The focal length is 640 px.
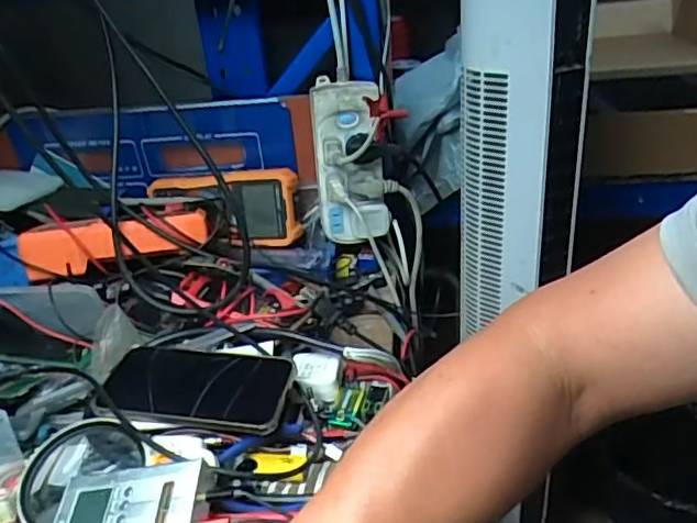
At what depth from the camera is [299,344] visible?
0.613m

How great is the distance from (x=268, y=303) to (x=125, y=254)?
0.149 m

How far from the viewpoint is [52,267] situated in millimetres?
616

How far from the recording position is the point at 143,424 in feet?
1.728

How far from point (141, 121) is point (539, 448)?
1.828ft

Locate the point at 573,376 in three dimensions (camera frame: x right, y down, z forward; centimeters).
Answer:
(12.0, 6.1, 34.3)

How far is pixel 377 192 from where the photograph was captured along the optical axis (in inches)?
28.74

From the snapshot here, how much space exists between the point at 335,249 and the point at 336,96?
0.185 metres

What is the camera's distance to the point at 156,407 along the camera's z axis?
609 millimetres

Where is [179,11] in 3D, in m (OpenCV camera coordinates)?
(-0.182, -0.269, 0.692)

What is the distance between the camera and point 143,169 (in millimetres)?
758

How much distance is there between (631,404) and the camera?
13.29 inches

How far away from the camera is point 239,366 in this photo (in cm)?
58.2

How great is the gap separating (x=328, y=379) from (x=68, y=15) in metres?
0.472

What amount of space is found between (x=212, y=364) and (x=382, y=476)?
300 mm

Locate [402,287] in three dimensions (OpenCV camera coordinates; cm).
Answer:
(6.7, 3.2, 79.4)

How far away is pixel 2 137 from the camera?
2.333 ft

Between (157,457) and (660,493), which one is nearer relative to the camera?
(157,457)

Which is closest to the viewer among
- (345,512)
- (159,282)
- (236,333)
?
(345,512)

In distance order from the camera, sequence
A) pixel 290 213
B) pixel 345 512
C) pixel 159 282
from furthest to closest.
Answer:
pixel 290 213 > pixel 159 282 > pixel 345 512

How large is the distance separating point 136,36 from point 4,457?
0.422 meters

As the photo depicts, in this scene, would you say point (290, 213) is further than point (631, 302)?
Yes

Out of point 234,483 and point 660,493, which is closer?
point 234,483
